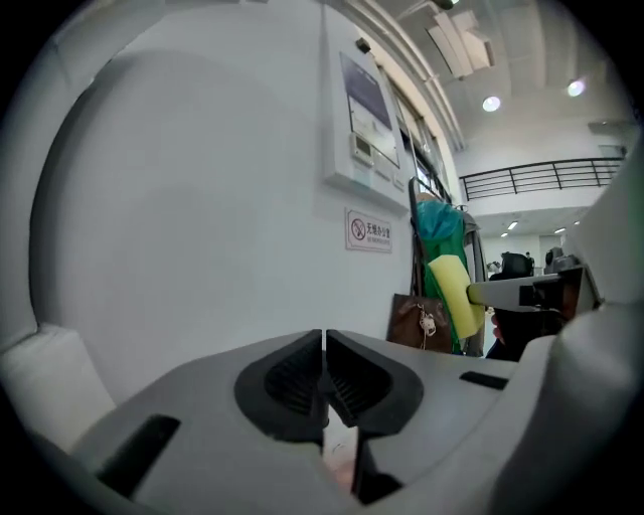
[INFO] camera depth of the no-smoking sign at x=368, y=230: 18.9 inches.
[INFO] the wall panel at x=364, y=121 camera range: 17.1 inches.
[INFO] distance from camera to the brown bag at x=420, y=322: 19.7 inches.
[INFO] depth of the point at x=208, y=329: 8.1 inches.
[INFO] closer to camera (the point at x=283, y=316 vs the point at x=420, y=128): The point at x=283, y=316.
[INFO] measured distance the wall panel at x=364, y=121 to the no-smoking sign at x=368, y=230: 16.2 inches.
